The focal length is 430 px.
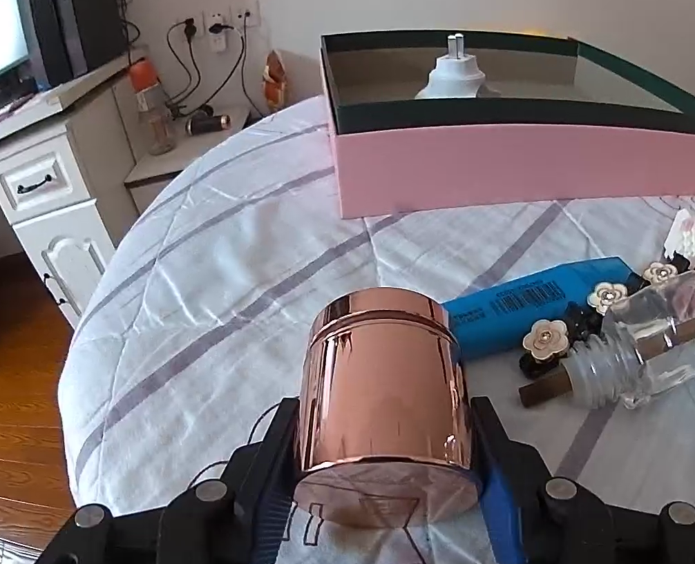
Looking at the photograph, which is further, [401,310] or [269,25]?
[269,25]

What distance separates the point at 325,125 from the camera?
0.31m

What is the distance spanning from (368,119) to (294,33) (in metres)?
1.16

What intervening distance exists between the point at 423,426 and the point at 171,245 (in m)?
0.17

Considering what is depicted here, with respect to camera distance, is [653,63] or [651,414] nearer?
[651,414]

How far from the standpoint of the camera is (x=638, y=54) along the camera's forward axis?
1150 millimetres

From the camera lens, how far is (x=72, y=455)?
125mm

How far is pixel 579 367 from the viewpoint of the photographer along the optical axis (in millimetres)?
114

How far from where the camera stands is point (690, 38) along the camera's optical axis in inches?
42.16

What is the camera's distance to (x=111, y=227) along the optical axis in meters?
0.91

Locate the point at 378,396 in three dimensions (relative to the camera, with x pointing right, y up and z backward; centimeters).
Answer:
(0.6, -2.5, -8.9)

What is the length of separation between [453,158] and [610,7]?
59.29 inches

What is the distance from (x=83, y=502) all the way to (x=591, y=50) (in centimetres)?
51.9

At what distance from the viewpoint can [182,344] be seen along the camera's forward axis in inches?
6.09

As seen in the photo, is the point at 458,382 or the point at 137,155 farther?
the point at 137,155

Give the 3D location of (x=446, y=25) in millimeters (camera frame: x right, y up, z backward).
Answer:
(290, 802, -1123)

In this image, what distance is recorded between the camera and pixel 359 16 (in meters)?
1.10

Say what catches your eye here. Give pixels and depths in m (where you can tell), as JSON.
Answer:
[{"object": "rose-gold metal tin", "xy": [385, 398], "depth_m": 0.088}, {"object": "white plug", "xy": [453, 76], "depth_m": 0.244}, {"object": "blue pack", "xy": [535, 299], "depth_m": 0.141}, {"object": "glass bottle", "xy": [654, 347]}]
